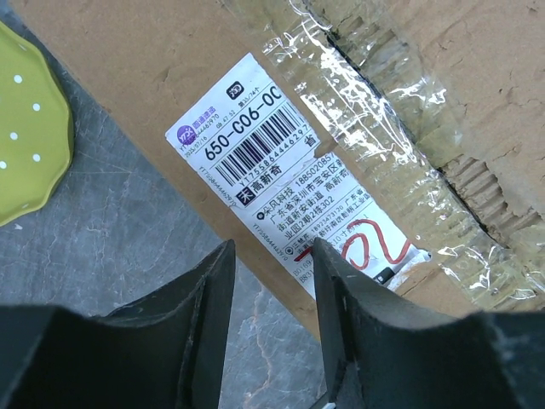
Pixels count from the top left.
**Is the white label at pixel (244,138) on the left or right of the gripper as seen in the photo?**
Left.

**Is the green dotted plate at pixel (37,135) on the left or right of the gripper as seen in the photo?**
Left.

**Along the approach direction, how far is the white label at pixel (244,138) past the fingertips? No need to be exact. Write numbers in words.**
Thirty millimetres.

**I want to know how far the green dotted plate at pixel (37,135) is from the camera. No need to be exact. Write numbers in words.**
Three hundred eighteen millimetres.

